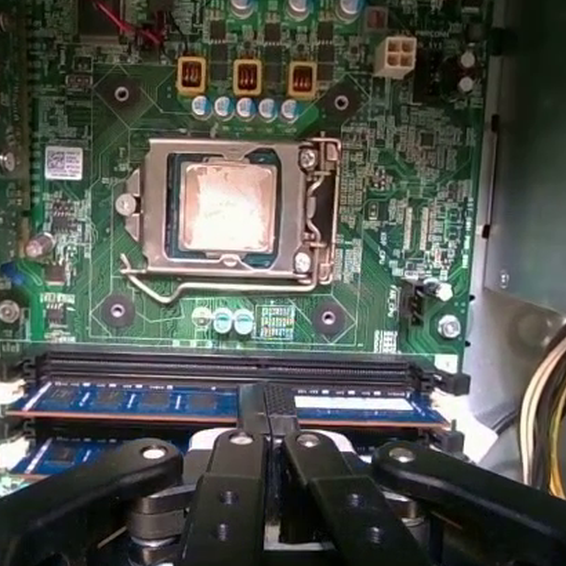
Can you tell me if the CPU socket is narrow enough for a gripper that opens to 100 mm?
Yes.

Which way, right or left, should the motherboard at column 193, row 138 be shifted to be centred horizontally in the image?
Right.

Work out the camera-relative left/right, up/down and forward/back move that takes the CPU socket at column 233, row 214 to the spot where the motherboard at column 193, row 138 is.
Left by 13 mm; up by 25 mm; back by 3 mm.

